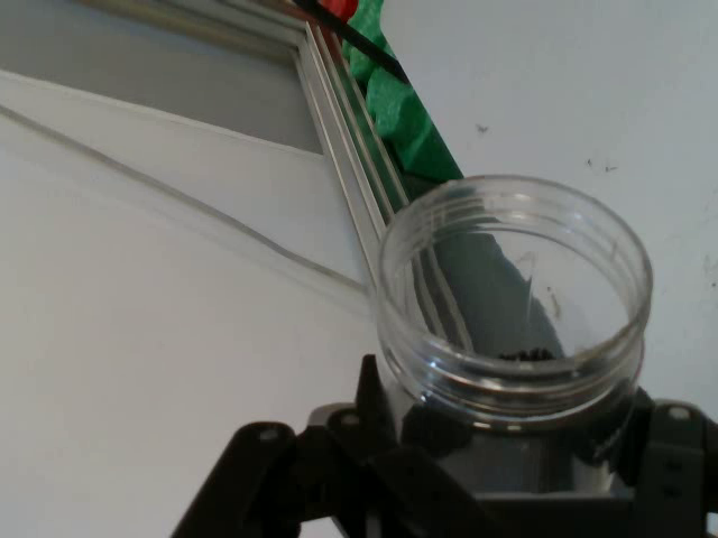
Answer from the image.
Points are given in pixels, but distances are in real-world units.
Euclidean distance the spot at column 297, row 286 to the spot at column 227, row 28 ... 511 mm
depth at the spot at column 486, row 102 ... 565 mm
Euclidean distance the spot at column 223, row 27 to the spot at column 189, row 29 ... 57 mm
